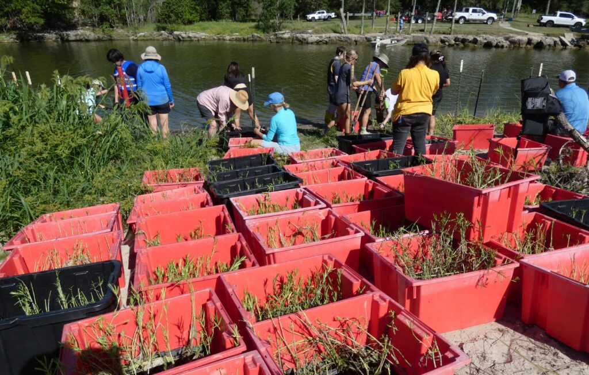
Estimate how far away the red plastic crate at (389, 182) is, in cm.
427.0
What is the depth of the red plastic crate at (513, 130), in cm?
653.9
